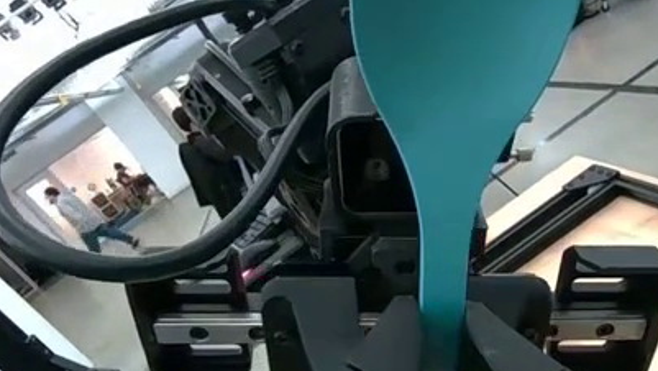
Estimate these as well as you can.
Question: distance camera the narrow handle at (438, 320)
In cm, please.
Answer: 9.4 centimeters.

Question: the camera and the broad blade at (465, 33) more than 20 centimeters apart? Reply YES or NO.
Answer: NO.

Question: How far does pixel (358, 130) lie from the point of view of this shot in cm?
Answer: 17.4 centimeters.

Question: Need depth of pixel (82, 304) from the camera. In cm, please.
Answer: 488.0 centimeters.

